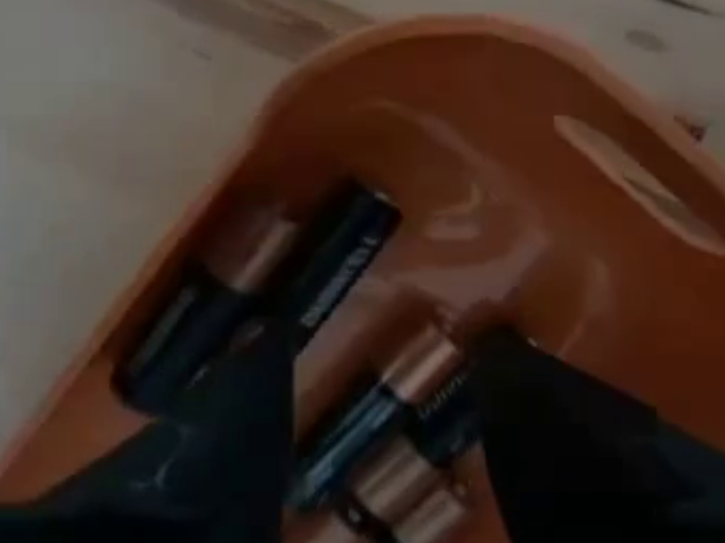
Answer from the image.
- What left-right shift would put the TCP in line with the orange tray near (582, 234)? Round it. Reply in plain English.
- For the fingers to line up with the orange tray near (582, 234), the hand should shift 4 centimeters to the right.
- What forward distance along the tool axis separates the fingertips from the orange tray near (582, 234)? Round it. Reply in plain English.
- The forward distance from the fingertips along the gripper's axis to the orange tray near (582, 234) is 3 centimeters.
